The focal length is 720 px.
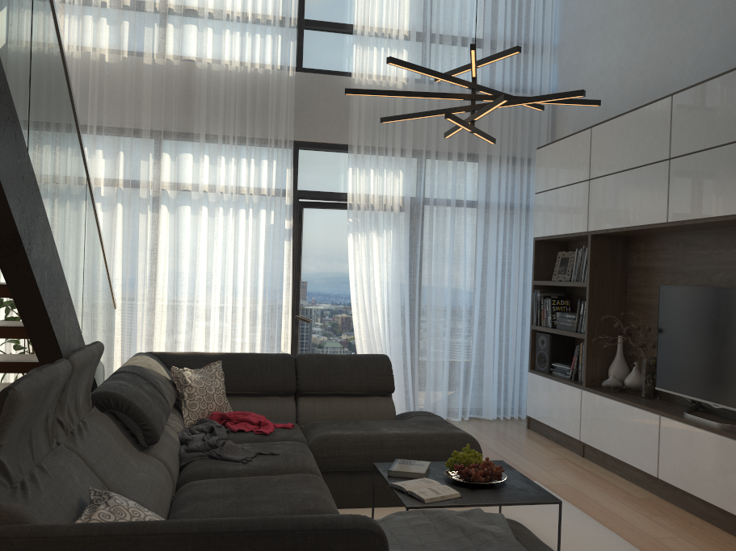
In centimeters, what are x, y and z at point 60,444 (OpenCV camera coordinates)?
(-101, 56, 238)

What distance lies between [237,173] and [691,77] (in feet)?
11.8

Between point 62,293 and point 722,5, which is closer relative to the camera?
point 62,293

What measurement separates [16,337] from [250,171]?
11.8 feet

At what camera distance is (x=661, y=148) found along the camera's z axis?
14.6ft

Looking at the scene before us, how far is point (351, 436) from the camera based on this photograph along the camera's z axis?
396 centimetres

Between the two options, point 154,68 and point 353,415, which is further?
point 154,68

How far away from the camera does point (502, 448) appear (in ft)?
18.1

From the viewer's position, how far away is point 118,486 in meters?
2.52

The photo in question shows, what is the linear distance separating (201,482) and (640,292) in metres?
3.53

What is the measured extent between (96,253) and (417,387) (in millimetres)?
3359

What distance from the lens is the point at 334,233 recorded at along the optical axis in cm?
674

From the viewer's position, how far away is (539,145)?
22.1 ft

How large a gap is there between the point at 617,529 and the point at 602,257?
7.25 feet

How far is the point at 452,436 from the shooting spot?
4.07m

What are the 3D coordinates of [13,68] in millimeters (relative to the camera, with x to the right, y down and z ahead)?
(-1139, -664, 2338)

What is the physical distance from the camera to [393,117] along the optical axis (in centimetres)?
362

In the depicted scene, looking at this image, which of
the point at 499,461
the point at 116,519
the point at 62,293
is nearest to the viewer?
the point at 116,519

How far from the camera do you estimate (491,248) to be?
21.5 ft

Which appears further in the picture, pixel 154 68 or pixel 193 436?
pixel 154 68

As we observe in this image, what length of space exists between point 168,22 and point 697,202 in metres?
4.50

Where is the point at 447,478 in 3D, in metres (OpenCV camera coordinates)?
(0.38, 0.97, 3.40)

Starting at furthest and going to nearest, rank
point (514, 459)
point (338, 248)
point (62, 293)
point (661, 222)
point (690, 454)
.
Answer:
point (338, 248), point (514, 459), point (661, 222), point (690, 454), point (62, 293)
